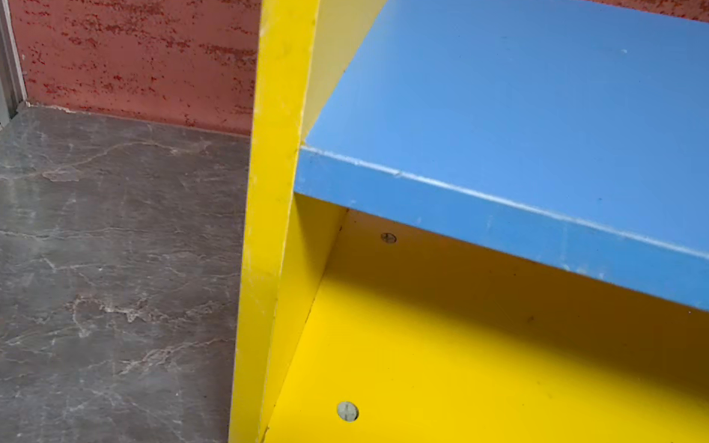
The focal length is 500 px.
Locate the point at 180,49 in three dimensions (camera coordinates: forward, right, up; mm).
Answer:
(415, -148, 134)

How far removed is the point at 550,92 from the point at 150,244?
8.81 inches

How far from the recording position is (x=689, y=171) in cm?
15.0

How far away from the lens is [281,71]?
11.3cm

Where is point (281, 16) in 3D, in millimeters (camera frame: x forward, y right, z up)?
(108, -16, 39)

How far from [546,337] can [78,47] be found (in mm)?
408

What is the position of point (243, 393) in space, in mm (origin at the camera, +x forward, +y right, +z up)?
(175, -41, -58)

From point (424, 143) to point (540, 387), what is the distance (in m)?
0.173

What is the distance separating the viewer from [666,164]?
0.496 feet

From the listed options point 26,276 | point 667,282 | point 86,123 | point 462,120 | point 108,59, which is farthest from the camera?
point 108,59

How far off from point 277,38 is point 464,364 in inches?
7.71

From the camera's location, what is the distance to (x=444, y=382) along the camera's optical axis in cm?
25.0

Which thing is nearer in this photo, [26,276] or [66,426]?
[66,426]

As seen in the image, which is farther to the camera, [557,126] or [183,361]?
[183,361]

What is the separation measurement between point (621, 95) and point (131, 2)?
14.13 inches

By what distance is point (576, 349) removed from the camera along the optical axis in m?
0.287

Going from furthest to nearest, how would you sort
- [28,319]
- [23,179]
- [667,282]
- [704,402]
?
[23,179]
[704,402]
[28,319]
[667,282]

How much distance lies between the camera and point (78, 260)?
0.885 feet

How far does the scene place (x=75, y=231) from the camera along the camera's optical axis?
28.9 centimetres

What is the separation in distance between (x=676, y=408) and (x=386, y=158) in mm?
226

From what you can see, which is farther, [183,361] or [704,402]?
[704,402]

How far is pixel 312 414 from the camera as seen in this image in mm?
218

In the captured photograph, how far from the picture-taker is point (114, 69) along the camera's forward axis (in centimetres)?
42.1
